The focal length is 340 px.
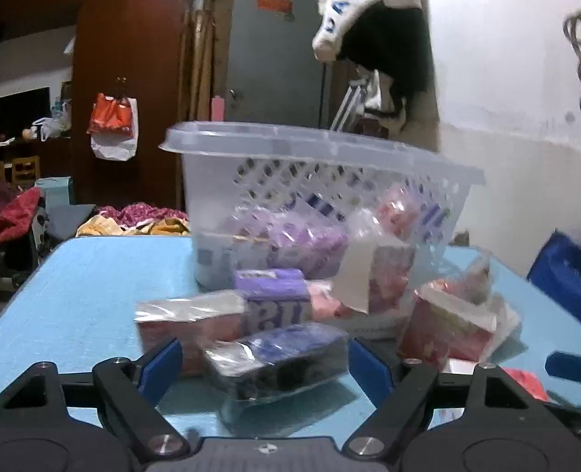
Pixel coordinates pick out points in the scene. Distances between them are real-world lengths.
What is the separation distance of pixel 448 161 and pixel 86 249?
36.3 centimetres

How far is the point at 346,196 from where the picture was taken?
25.7cm

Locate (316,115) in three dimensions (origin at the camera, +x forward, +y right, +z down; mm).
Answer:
(2648, 217, -976)

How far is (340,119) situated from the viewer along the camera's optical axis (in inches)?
75.15

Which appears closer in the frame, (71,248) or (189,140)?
(189,140)

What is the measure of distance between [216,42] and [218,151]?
8.812ft

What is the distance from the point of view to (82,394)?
0.078 meters

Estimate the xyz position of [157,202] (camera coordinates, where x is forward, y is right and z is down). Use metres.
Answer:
(2.279, -0.938, -0.250)

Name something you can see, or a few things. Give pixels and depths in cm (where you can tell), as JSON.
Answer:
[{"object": "blue bag", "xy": [580, 280]}, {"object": "purple box", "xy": [272, 296], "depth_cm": 20.6}, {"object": "dark purple wrapped packet", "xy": [279, 362], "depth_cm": 15.5}, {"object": "white lattice plastic basket", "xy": [324, 197], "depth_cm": 25.3}, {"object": "blue table", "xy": [73, 307], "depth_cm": 22.2}, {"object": "pink box", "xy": [192, 321], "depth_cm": 16.3}]

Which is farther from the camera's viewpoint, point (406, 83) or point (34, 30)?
point (34, 30)

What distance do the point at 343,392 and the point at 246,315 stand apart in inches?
2.87

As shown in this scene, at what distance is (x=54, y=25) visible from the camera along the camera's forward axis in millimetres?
1908

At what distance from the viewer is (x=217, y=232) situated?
0.253 metres

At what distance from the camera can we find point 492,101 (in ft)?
2.899

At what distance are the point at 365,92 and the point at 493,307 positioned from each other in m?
1.665

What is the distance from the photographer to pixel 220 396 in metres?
0.168

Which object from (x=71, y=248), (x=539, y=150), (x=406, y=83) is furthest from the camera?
(x=406, y=83)

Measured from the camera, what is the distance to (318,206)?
0.256 metres
